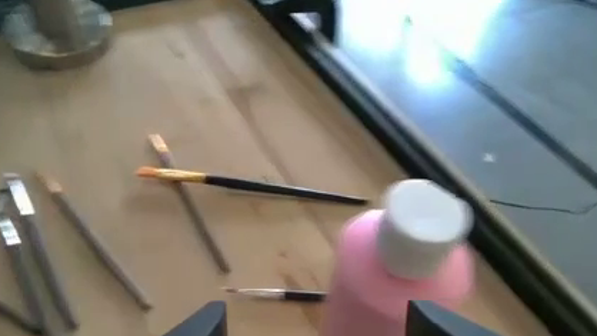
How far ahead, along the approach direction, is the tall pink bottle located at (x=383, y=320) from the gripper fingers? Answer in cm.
Roughly 4.3 cm ahead of the tips.
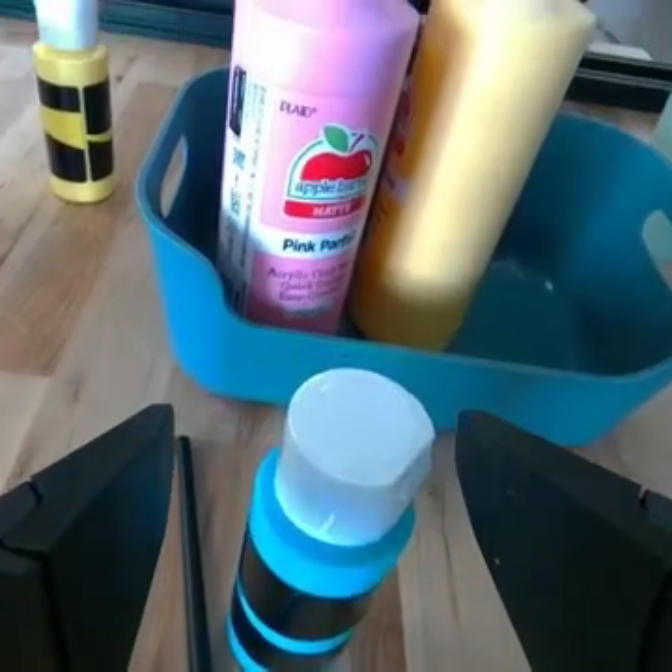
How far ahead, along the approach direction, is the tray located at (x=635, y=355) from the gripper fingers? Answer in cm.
Roughly 12.4 cm ahead of the tips.
